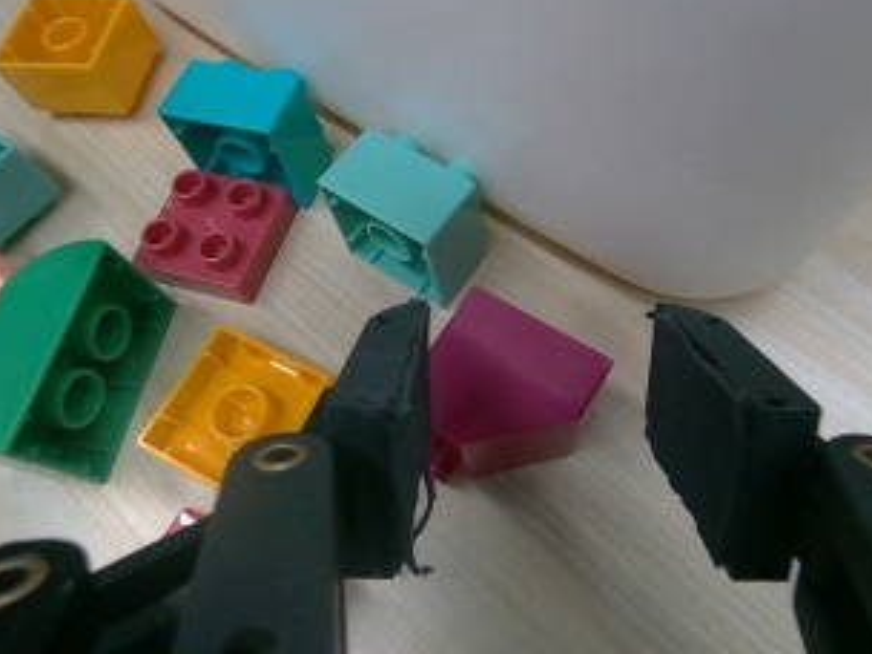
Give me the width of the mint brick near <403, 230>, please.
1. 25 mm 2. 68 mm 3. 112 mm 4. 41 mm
4
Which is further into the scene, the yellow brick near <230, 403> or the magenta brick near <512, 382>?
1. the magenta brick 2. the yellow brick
2
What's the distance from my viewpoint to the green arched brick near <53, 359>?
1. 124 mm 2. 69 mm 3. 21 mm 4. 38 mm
1
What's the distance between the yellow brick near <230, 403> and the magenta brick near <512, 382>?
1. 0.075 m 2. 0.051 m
1
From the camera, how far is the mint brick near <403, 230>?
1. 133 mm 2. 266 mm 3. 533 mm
1
